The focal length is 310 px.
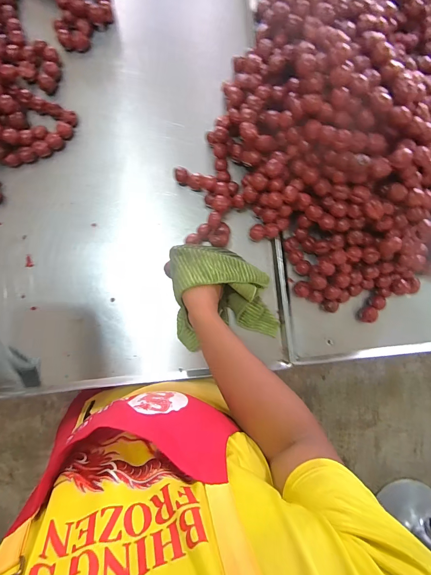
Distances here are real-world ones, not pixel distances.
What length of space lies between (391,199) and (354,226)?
0.266 ft

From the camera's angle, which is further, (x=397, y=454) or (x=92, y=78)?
(x=397, y=454)

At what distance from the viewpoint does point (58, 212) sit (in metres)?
0.685

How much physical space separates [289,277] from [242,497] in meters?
0.508

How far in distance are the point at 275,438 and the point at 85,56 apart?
92.0 centimetres

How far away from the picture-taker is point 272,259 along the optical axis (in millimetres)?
701

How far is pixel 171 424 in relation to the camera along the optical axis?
0.398m

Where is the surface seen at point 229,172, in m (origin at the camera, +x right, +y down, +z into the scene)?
(0.033, -0.265, 0.719)

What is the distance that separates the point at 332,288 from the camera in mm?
672

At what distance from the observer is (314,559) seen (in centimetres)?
23.1

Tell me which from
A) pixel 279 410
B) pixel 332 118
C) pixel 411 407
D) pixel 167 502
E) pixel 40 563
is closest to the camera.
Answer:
pixel 40 563

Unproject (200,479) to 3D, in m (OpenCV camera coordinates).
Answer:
(-0.014, 0.186, 0.302)

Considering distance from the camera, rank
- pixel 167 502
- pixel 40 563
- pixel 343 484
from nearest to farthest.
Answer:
pixel 40 563 < pixel 167 502 < pixel 343 484

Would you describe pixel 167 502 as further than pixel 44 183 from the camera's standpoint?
No

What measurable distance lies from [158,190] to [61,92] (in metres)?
0.312

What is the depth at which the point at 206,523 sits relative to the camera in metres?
0.256

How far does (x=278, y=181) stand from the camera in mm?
649

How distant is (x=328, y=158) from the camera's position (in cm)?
61.4

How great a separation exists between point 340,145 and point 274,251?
9.42 inches

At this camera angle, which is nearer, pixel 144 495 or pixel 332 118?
pixel 144 495

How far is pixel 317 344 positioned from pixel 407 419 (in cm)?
113.2

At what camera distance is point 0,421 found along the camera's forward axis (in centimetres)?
133.0

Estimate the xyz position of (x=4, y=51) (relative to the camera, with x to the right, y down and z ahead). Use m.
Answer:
(-0.454, -0.506, 0.670)
